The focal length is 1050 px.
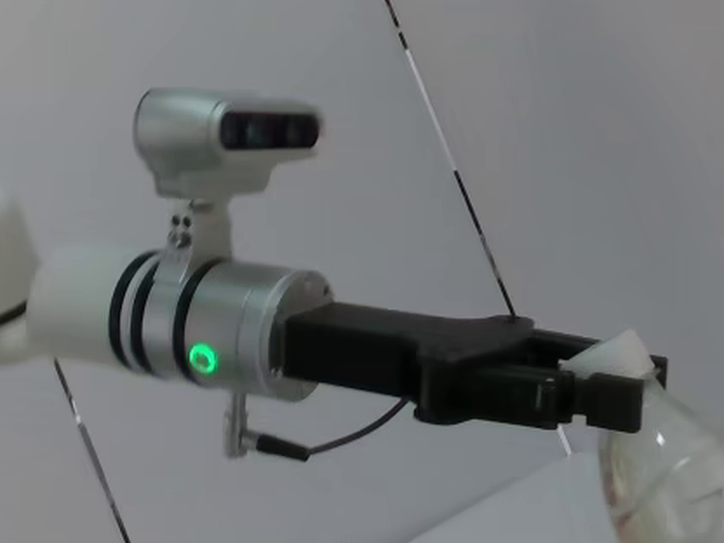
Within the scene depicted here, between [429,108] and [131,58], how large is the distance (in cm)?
29.1

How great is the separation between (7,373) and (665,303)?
1.831 ft

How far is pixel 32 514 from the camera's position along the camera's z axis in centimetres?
92.5

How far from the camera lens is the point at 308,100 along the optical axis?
1025 mm

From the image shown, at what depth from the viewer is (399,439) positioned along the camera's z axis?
3.341 ft

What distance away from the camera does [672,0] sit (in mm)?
712

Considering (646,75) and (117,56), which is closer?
(646,75)

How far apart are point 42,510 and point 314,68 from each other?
0.472 meters

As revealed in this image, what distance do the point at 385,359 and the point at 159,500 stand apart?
59.1 cm

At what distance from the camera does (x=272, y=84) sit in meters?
1.017

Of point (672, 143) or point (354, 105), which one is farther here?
point (354, 105)

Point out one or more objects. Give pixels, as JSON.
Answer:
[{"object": "bottle", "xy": [710, 542]}]

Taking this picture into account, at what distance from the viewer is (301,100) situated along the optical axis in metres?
1.023

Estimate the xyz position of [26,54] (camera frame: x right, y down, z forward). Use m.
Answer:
(-0.302, -0.196, 0.962)

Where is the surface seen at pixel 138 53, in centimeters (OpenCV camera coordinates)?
(-20.8, -20.4, 98.8)

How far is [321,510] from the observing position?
0.993 m

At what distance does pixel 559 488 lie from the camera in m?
0.948

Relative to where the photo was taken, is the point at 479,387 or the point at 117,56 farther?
the point at 117,56
